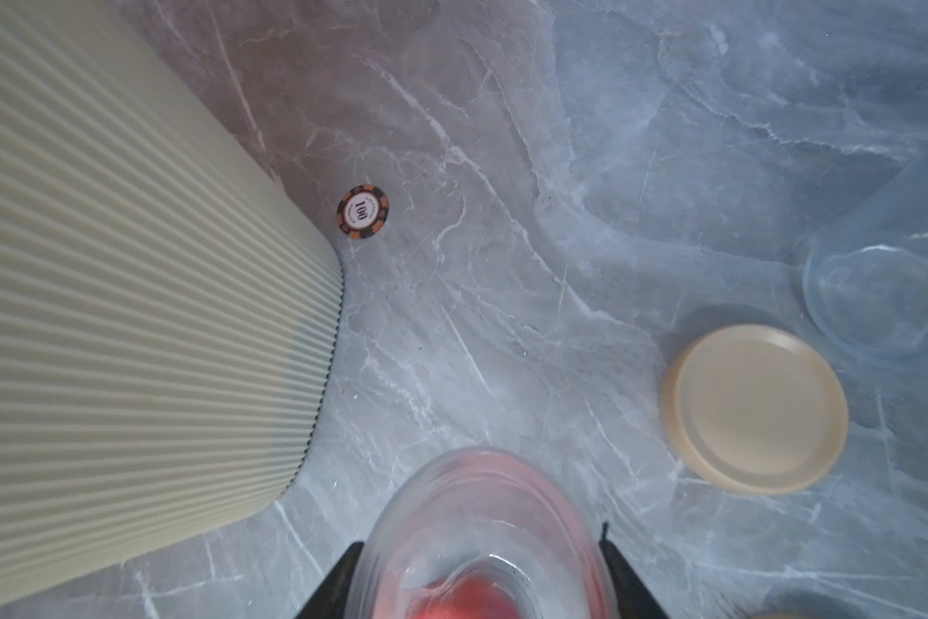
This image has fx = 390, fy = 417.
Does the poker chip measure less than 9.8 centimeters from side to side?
Yes
